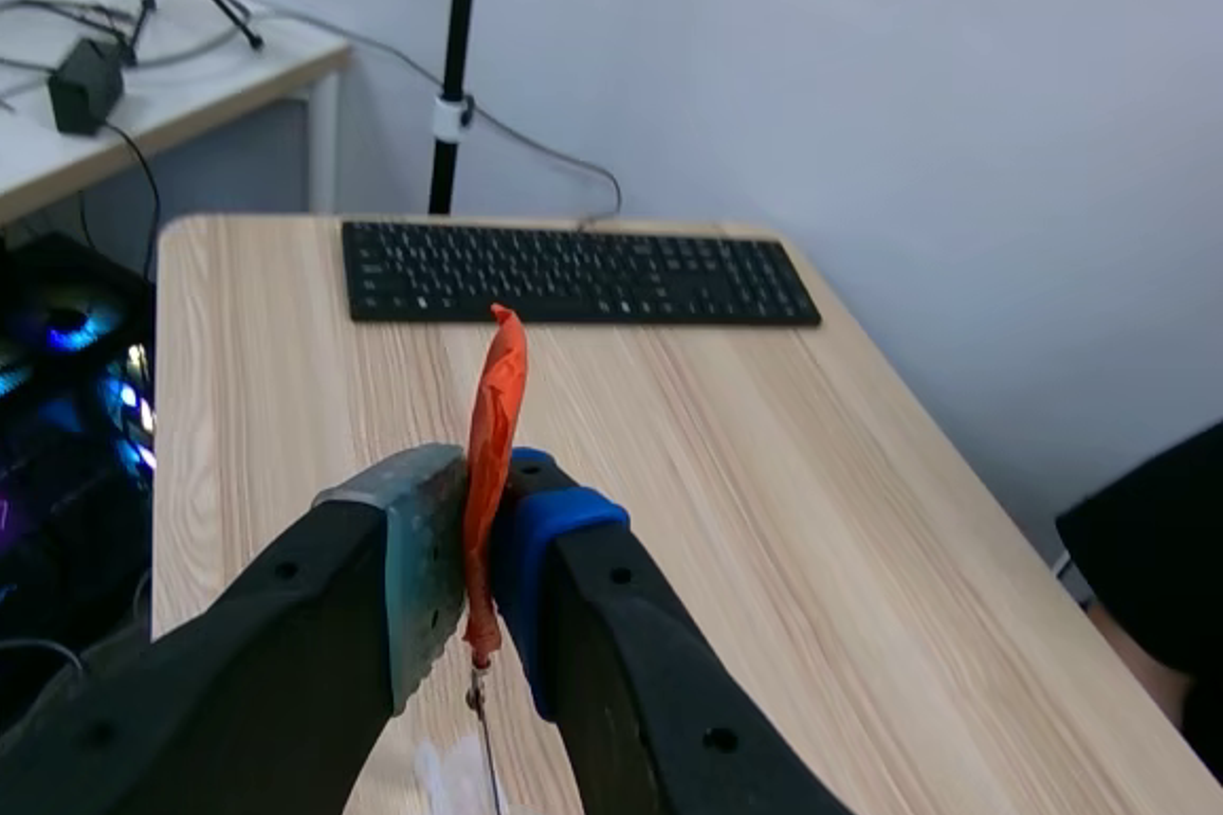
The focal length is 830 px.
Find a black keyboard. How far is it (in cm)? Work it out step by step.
Pixel: (578, 276)
Edges: (345, 271), (798, 276)
Span in the image = sqrt((798 - 345)^2 + (276 - 271)^2) = 453 px
Actual span ≈ 40.5 cm
Distance = focal length * actual span / span in the image = 830 * 40.5 / 453 = 74.2 cm
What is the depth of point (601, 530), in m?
0.101
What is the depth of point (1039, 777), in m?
0.477
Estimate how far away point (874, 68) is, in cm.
71.7
